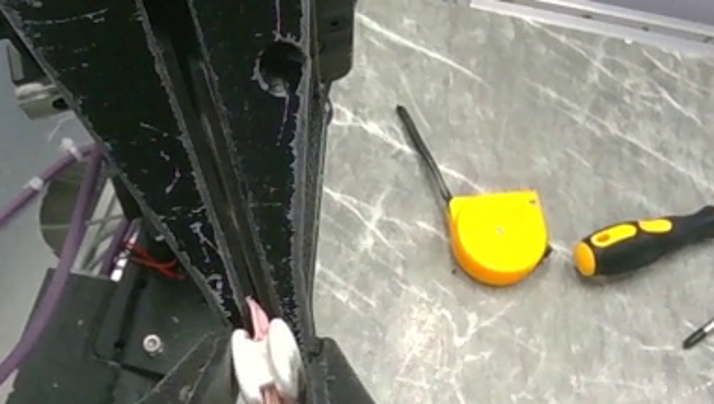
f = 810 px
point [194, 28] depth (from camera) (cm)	13
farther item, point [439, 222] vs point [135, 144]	point [439, 222]
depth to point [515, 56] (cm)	60
